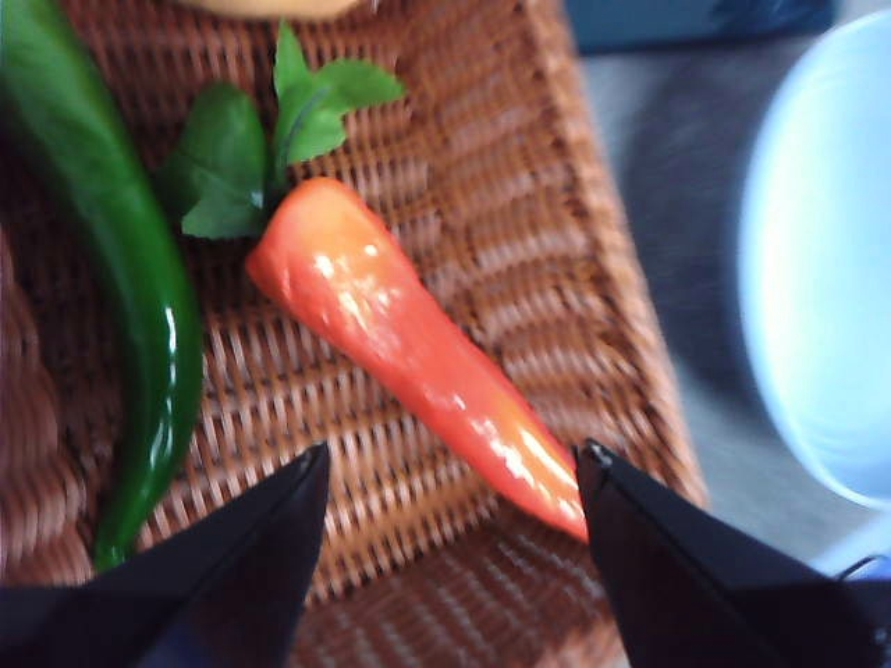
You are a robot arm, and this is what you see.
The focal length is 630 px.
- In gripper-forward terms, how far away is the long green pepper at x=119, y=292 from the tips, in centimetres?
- Around 4.2 cm.
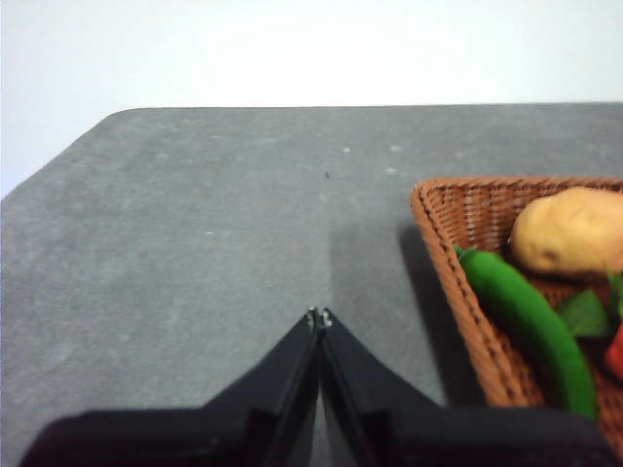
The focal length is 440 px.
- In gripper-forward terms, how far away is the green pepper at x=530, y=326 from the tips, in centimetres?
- Around 10.5 cm.
